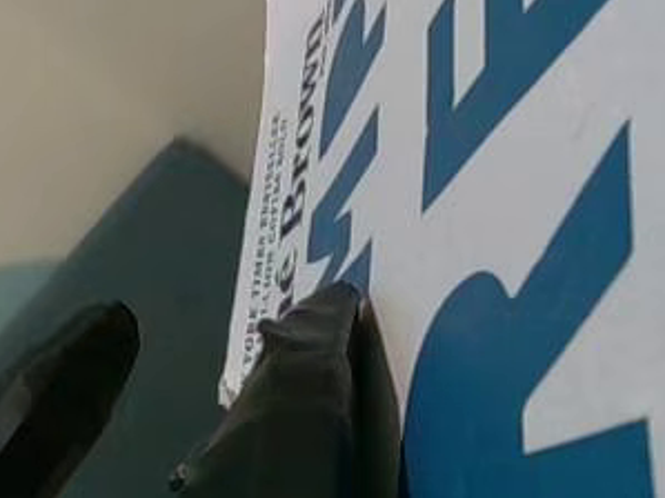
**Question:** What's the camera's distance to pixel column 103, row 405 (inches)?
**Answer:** Around 10.1 inches.

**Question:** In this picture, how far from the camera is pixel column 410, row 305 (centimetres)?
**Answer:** Around 9.5 centimetres.

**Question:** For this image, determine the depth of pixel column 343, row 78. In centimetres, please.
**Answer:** Around 14.7 centimetres.

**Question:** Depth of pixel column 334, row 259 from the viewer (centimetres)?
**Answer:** Around 13.0 centimetres.

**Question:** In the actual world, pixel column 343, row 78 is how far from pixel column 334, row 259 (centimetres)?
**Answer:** Around 3.4 centimetres.

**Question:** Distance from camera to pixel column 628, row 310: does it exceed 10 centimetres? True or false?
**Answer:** False.

